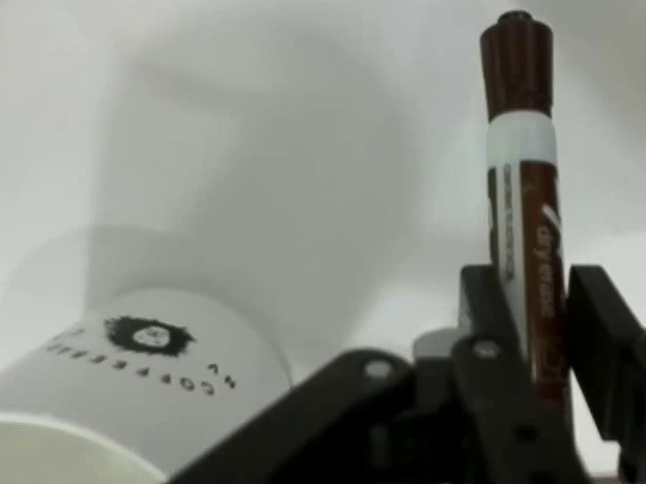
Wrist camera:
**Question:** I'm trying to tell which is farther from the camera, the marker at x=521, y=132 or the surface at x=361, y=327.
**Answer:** The surface at x=361, y=327

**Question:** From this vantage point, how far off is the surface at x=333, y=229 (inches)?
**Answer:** About 9.2 in

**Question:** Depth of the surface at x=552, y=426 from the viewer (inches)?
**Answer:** About 3.8 in

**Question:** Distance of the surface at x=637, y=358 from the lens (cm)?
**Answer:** About 12.2 cm

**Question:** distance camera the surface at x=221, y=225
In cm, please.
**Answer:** About 24.2 cm

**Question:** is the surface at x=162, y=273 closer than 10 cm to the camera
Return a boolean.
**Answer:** False

